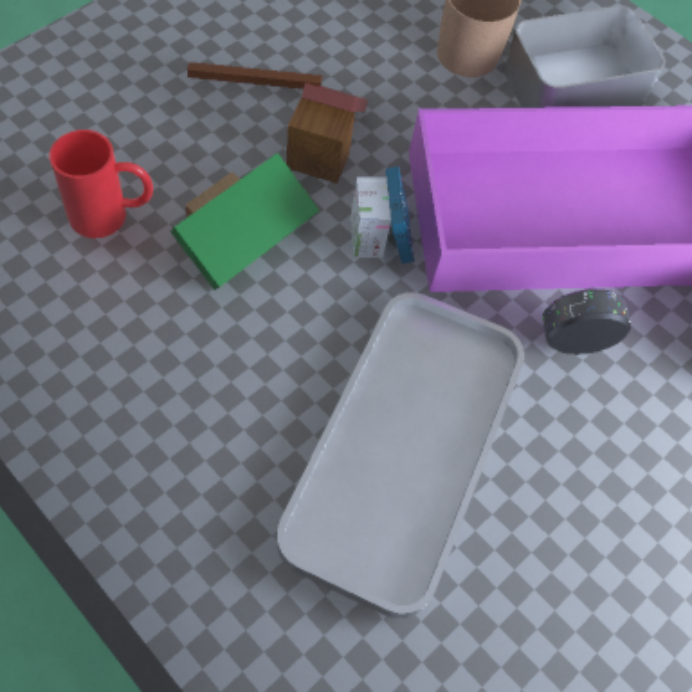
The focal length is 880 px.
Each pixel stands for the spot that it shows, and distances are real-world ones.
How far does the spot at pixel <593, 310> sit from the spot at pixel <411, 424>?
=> about 214 millimetres
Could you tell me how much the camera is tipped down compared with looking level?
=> about 61 degrees
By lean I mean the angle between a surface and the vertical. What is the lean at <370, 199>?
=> about 90 degrees
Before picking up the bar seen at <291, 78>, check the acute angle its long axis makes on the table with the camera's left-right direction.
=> about 4 degrees
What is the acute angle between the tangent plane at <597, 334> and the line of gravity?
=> about 0 degrees
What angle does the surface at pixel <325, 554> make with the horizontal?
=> about 0 degrees
